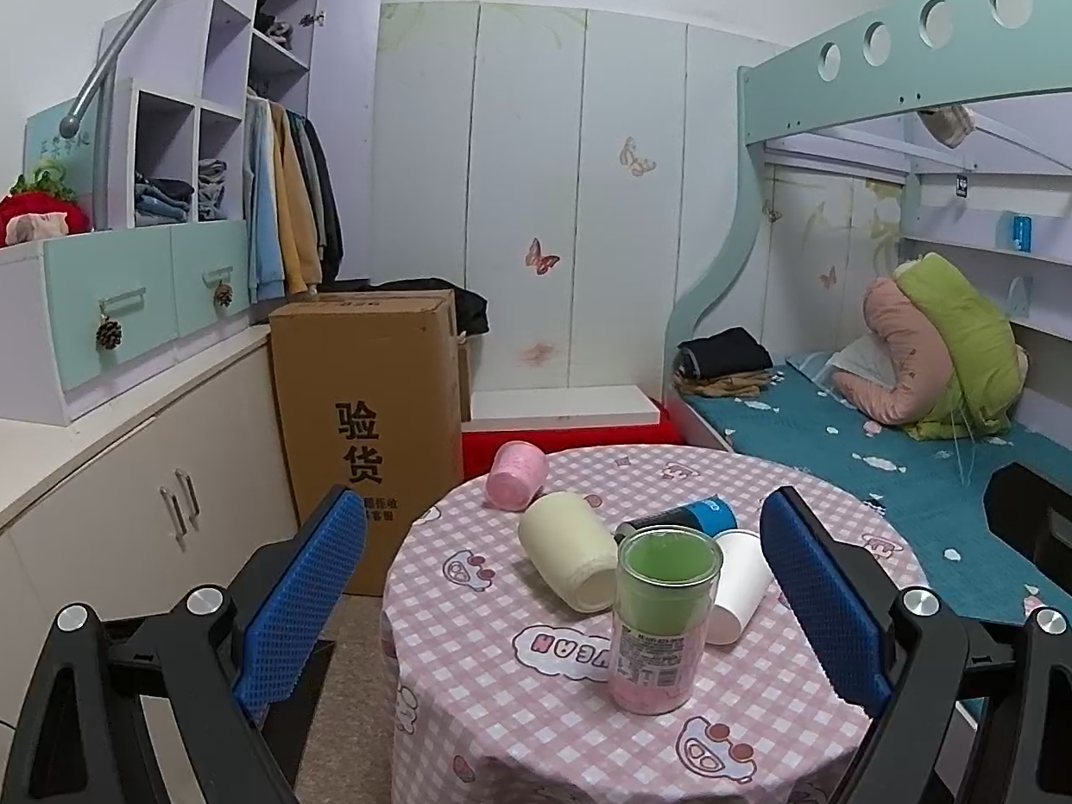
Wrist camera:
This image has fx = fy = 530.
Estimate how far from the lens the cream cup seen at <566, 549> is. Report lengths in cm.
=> 42.0 centimeters
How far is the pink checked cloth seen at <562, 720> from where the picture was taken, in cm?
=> 30.1 centimeters
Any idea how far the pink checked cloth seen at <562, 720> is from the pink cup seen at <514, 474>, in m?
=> 0.306 meters
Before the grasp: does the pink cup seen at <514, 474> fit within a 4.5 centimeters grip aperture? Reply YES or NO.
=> NO
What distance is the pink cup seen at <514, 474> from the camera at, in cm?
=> 58.0 centimeters
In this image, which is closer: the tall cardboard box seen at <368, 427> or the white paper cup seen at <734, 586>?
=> the white paper cup
